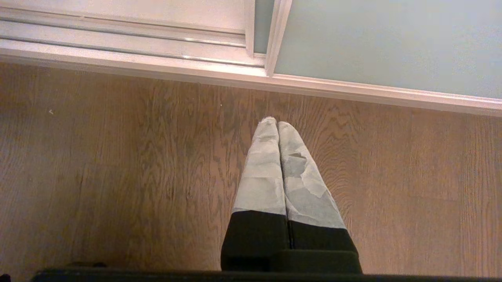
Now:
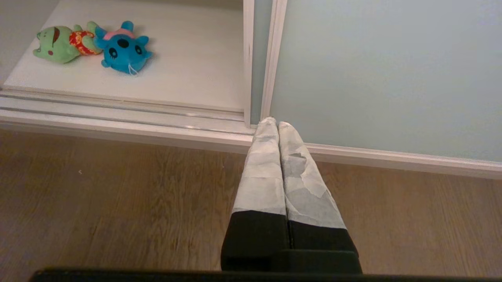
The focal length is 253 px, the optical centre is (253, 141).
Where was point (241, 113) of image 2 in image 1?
[242, 35]
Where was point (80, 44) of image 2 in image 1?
out of view
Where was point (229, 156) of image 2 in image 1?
[227, 92]
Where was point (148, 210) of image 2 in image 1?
[138, 157]
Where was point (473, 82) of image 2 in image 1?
out of view
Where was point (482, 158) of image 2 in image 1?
out of view
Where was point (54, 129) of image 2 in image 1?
[4, 56]
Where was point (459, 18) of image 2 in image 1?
out of view
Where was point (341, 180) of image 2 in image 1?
[361, 122]
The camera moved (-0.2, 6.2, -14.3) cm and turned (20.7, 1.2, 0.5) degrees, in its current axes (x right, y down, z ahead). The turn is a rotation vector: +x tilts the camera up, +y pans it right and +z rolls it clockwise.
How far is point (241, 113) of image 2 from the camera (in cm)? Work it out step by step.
Same point in image 1: (242, 35)
Lens distortion: small
With the camera's turn undone = (242, 35) rotated by (-20.7, -1.2, -0.5) degrees = (237, 132)
Disparity in y = 132 − 113 = 19 px
Pixels from centre = 132 − 141 = -9 px
Depth = (focal length × move down − pixels from centre × move ahead) ÷ disparity = (253 × 6.2 − (-9) × (-14.3)) ÷ 19 = (1568.6 − 128.7) ÷ 19 = 1439.9 ÷ 19 = 75.8 cm
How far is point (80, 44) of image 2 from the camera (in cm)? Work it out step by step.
Same point in image 1: out of view, so can't triangulate
Depth ≈ 75.6 cm
